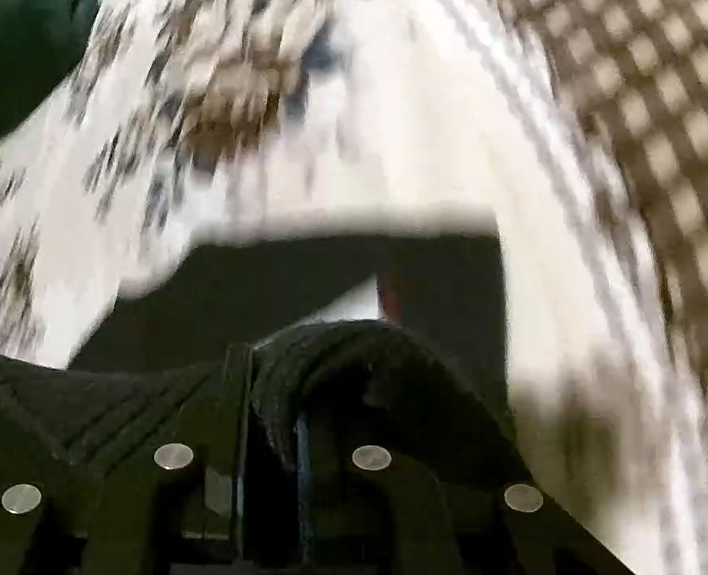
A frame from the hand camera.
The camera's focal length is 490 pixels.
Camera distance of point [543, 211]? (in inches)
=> The camera is 10.7 in from point [543, 211].
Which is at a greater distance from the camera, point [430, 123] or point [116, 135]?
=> Point [116, 135] is more distant.
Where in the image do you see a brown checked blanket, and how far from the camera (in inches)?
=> [674, 73], 9.2 in
